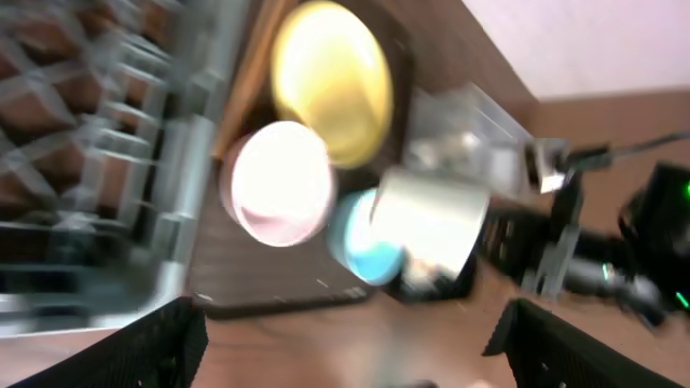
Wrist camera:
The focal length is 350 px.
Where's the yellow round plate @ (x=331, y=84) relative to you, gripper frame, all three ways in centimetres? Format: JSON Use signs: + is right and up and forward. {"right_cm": -2.0, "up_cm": 0.4, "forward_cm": 37.7}
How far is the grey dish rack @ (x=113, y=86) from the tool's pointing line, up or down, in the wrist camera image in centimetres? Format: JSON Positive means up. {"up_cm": 3.1}
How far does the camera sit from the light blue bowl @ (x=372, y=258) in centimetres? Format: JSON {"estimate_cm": 49.4}
